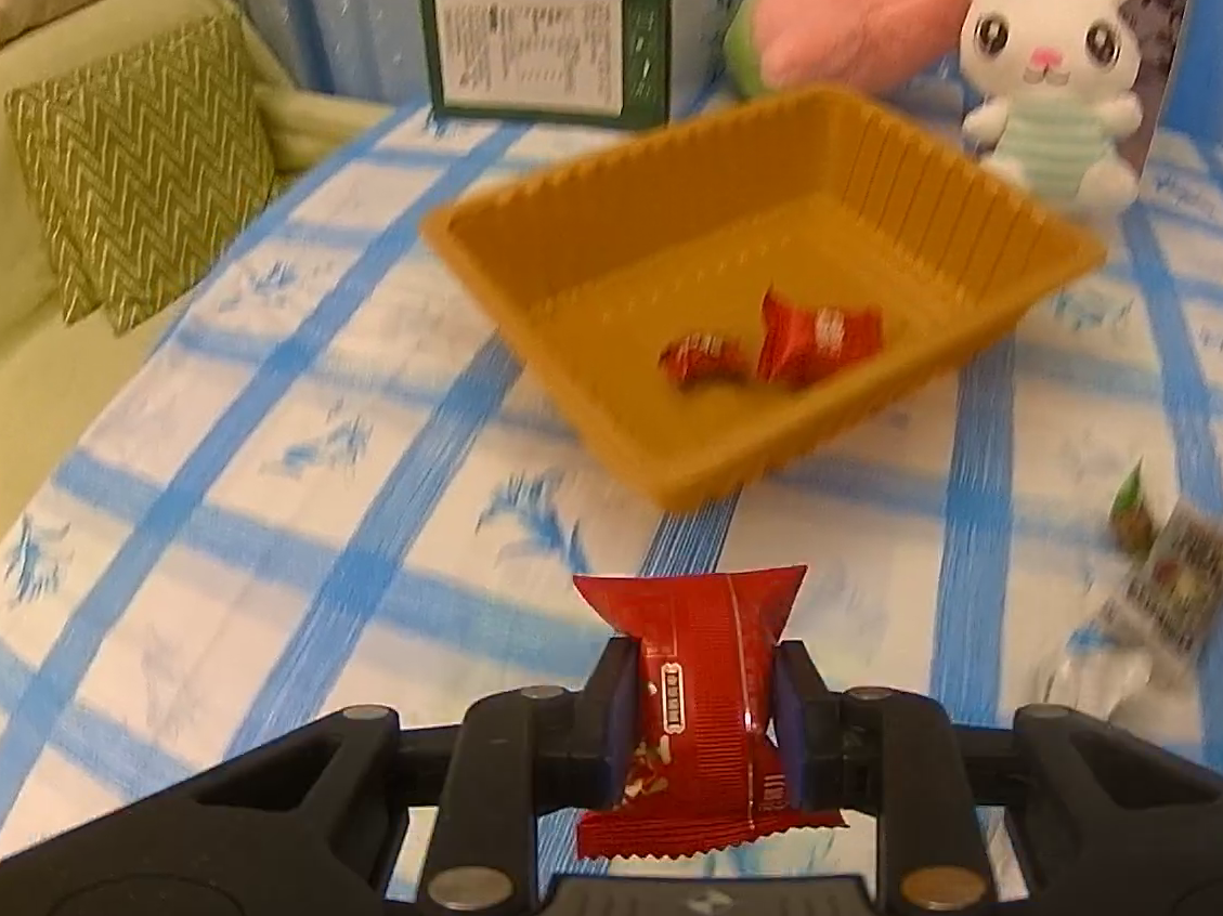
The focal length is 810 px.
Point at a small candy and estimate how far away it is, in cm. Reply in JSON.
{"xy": [695, 360], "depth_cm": 36.9}
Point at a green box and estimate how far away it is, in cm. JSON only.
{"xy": [563, 22], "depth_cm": 51.4}
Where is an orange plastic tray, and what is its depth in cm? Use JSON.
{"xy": [816, 198], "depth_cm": 48.7}
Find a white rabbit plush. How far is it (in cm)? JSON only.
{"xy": [1051, 56], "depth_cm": 43.6}
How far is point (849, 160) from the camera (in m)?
0.465
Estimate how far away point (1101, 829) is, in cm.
6.4
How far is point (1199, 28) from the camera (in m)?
0.602
